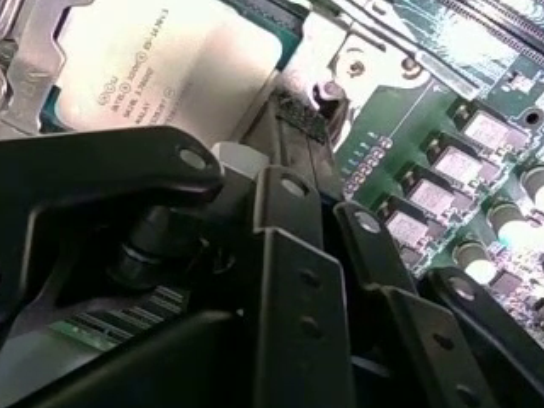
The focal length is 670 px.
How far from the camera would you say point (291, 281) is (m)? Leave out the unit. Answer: 0.092
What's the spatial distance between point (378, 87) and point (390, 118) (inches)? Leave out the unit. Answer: 0.3
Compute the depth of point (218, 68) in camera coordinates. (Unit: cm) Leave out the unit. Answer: 14.4
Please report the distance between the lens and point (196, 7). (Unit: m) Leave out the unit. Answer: 0.137
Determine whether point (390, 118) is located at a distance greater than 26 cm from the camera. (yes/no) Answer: No
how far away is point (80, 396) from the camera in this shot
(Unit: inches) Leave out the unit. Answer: 2.7
